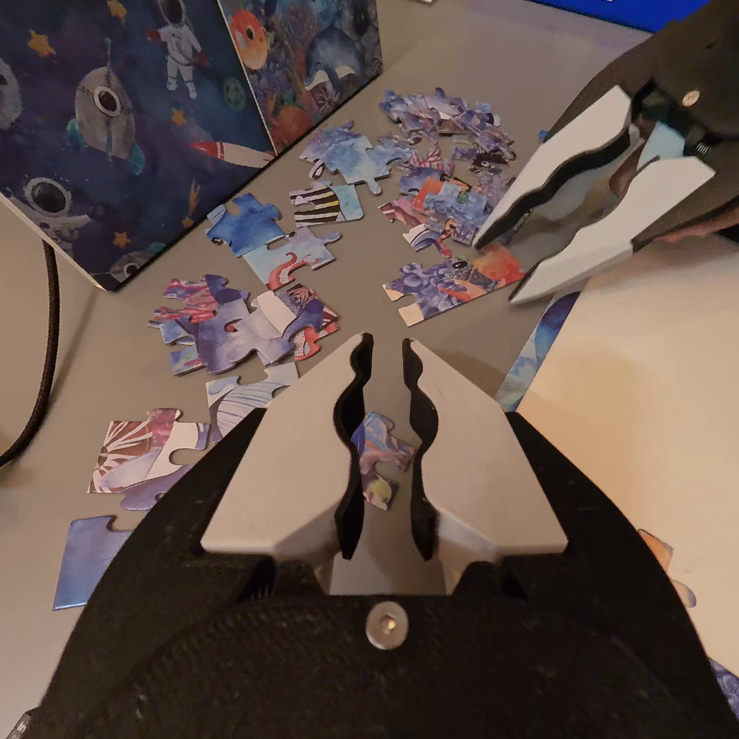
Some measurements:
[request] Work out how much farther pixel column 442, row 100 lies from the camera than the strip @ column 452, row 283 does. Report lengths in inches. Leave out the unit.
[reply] 3.2
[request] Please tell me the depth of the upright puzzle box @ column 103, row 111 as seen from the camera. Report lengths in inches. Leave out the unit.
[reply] 7.3
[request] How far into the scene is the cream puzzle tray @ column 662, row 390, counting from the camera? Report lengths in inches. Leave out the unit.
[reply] 7.9
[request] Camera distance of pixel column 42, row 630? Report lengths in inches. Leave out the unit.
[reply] 5.8
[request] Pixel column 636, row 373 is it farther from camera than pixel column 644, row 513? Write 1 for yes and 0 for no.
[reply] 1
